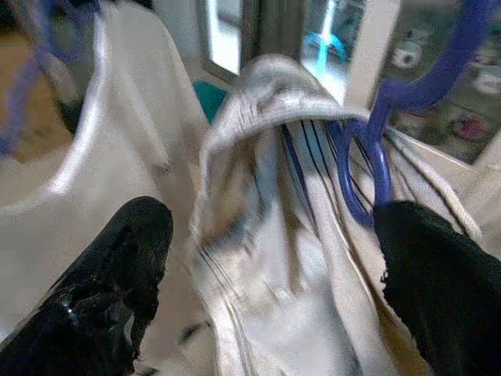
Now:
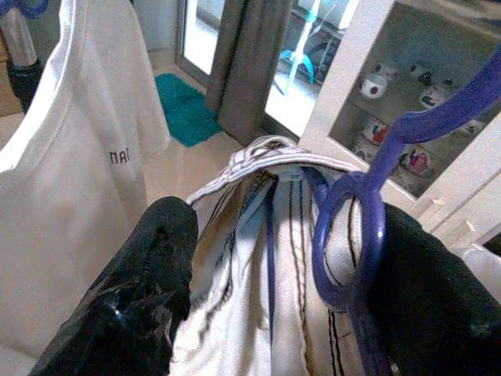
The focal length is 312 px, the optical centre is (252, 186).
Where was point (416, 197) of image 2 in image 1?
[470, 164]
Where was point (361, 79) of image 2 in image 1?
[391, 50]
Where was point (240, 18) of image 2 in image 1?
[259, 12]
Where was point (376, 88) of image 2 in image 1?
[410, 57]
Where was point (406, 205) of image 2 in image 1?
[461, 175]
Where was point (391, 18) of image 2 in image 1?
out of view
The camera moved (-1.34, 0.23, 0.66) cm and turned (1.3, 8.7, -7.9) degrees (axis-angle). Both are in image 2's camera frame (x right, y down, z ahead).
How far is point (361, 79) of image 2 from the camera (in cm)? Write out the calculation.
In image 1: (391, 50)
Lens distortion: small
Without the rotation = (391, 50) rotated by (-1.3, -8.7, 7.9) degrees = (352, 82)
Disparity in x = 352 - 361 = -9 px, too small to triangulate
Depth by eye: about 66.1 cm
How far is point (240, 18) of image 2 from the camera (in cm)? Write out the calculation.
In image 1: (259, 12)
Lens distortion: small
Without the rotation = (259, 12) rotated by (-1.3, -8.7, 7.9) degrees = (235, 20)
Disparity in x = 235 - 240 = -5 px, too small to triangulate
Depth by eye: about 101.2 cm
